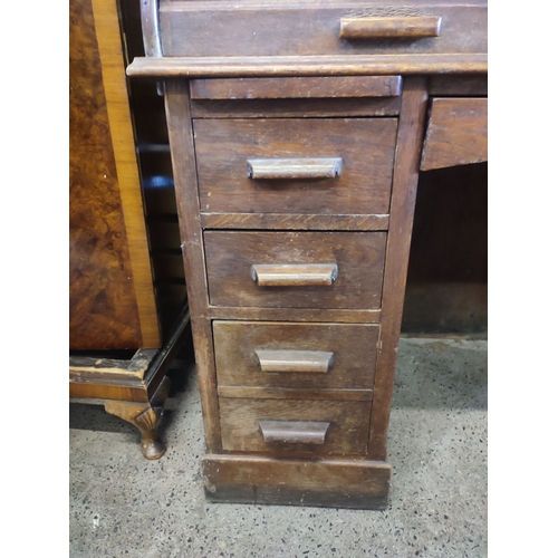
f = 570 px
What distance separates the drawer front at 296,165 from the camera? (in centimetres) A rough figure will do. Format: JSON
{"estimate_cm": 89}
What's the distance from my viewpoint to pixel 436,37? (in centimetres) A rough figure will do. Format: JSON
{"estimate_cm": 84}
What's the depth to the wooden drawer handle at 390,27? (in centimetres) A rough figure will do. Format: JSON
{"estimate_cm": 82}
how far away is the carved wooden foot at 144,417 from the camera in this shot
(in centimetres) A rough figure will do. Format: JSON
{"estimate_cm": 125}
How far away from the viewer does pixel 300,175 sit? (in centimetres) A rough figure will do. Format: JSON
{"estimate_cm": 89}
